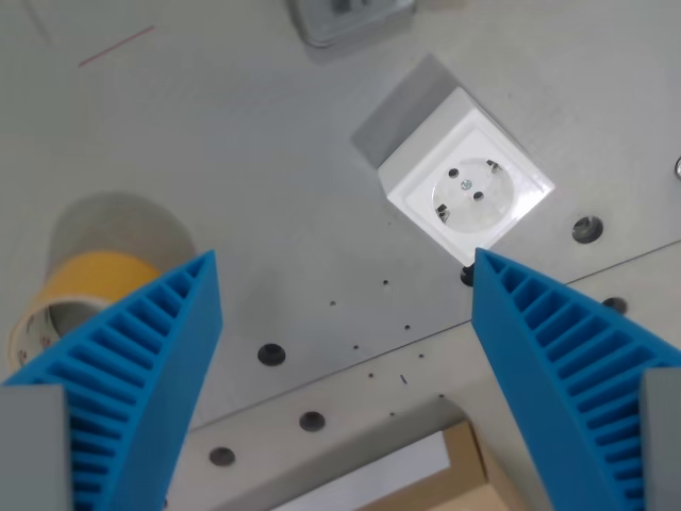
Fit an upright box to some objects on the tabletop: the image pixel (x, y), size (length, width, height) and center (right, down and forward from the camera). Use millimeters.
- white power socket: [459, 177]; [62, 61, 51]; [64, -44, 342] mm

